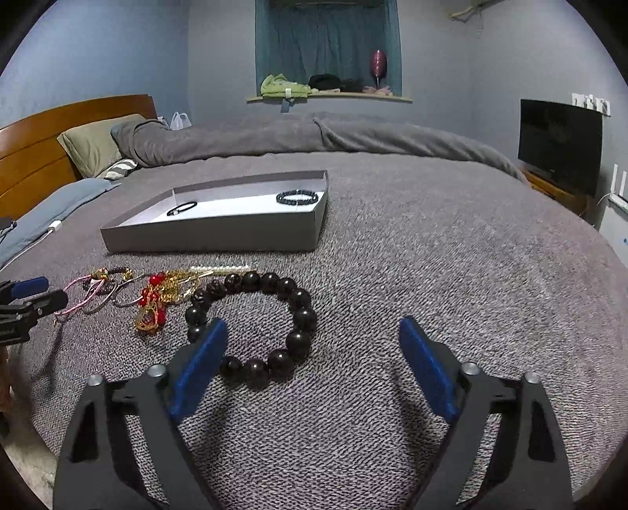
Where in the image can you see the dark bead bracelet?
(251, 325)

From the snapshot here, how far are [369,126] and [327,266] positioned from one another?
74.8 cm

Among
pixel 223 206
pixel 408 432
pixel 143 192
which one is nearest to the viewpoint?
pixel 408 432

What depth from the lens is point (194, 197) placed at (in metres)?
0.395

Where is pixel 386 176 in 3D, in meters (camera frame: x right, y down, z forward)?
(0.151, -0.164, 0.454)

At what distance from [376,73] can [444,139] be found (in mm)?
2235

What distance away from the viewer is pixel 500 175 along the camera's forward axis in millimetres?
534

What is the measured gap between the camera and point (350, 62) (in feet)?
7.002

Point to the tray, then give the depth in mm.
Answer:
(212, 239), 214 mm

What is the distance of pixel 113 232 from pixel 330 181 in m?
0.363

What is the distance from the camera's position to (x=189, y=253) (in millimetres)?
222

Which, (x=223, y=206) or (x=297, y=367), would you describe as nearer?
(x=297, y=367)

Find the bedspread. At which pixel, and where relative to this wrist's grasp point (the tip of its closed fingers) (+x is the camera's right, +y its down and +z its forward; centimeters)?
(431, 274), offset (9.2, -2.3, 4.2)

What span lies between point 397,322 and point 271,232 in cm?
12.5

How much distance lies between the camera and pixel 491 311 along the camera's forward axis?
5.47 inches

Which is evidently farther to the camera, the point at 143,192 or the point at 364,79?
the point at 364,79

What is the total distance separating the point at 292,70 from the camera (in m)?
2.193

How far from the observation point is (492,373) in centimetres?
10.3

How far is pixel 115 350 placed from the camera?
0.396ft

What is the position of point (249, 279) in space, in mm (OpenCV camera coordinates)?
(-44, 15, 169)
